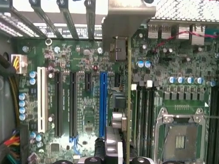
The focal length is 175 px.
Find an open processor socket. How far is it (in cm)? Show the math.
Position in the image: (182, 137)
Opposite edges: (154, 135), (204, 136)
Apparent span = sqrt((204 - 154)**2 + (136 - 135)**2) = 50 px
Actual span ~ 7.7 cm
Distance = focal length * actual span / apparent span = 175 * 7.7 / 50 = 26.9 cm
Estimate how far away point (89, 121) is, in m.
0.245
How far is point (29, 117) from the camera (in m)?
0.238
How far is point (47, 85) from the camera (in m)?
0.236
